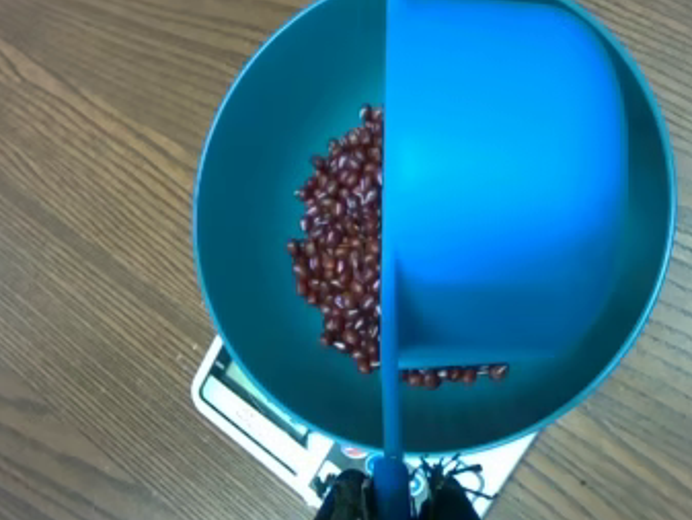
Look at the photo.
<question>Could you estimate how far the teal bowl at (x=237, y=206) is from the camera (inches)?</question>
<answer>10.6 in from the camera.</answer>
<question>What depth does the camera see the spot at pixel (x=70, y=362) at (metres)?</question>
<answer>The depth is 0.392 m.</answer>
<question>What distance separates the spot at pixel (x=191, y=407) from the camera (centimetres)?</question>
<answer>The depth is 36.2 cm.</answer>
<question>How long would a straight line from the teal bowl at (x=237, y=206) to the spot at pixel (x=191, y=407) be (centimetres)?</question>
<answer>The distance is about 14.0 cm.</answer>
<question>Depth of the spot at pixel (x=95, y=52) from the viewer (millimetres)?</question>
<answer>It's about 410 mm away.</answer>
